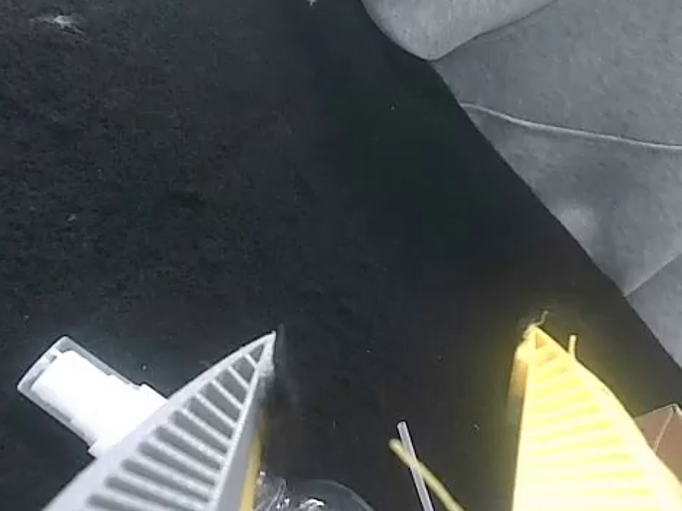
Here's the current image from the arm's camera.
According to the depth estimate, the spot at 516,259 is 15.2 inches from the camera.
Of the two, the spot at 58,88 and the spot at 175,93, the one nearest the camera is the spot at 58,88.
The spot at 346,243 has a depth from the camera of 11.7 inches.
